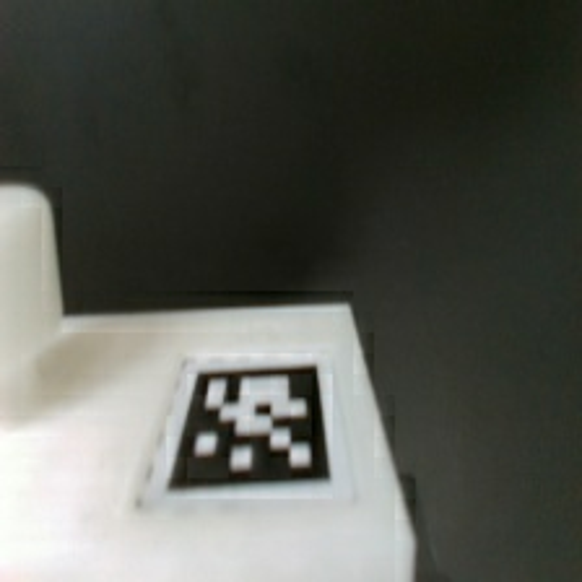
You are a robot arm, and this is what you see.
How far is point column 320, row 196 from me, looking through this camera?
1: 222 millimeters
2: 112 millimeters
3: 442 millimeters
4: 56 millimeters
2: 112 millimeters
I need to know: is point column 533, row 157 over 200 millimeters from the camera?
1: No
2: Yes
1: No
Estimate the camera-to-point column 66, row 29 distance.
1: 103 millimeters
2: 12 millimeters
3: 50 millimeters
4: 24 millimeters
1: 103 millimeters
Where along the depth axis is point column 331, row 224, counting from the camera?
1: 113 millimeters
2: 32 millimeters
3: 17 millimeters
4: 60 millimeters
1: 113 millimeters
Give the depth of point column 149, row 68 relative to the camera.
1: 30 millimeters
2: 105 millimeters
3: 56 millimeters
2: 105 millimeters
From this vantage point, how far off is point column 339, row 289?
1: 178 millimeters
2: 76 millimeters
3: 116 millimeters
3: 116 millimeters
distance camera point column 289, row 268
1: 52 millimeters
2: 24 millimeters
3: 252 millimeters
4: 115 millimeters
4: 115 millimeters
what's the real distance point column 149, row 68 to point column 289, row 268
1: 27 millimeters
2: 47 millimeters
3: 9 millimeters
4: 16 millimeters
2: 47 millimeters
